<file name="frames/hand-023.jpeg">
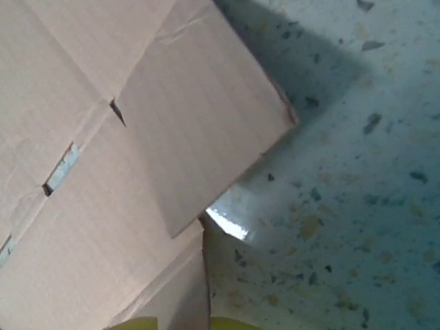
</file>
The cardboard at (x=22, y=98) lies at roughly 5 inches from the camera.
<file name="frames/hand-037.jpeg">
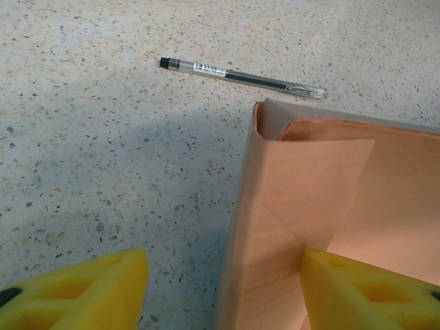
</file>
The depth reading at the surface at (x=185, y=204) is 6 inches.
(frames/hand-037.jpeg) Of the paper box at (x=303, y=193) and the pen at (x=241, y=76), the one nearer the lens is the paper box.
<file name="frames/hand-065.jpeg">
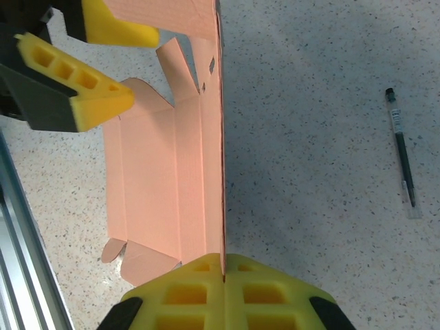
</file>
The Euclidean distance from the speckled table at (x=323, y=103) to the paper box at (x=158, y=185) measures 8 inches.
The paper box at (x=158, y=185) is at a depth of 10 inches.
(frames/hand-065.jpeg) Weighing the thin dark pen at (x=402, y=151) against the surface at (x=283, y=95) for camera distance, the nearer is the thin dark pen at (x=402, y=151).
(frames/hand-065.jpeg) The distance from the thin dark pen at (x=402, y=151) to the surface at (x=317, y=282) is 6 inches.
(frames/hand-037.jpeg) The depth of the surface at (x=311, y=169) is 3 inches.
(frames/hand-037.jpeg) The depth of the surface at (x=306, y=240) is 3 inches.
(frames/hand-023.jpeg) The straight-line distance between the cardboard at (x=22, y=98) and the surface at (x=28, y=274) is 2 inches.
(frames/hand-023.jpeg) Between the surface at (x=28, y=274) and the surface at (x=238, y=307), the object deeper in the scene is the surface at (x=28, y=274).
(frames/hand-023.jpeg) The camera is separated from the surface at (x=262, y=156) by 4 inches.
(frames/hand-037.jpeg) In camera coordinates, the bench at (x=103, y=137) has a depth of 7 inches.
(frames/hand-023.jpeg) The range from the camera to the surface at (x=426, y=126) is 3 inches.
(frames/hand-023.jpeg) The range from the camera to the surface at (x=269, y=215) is 4 inches.
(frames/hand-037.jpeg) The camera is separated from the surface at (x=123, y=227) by 6 inches.
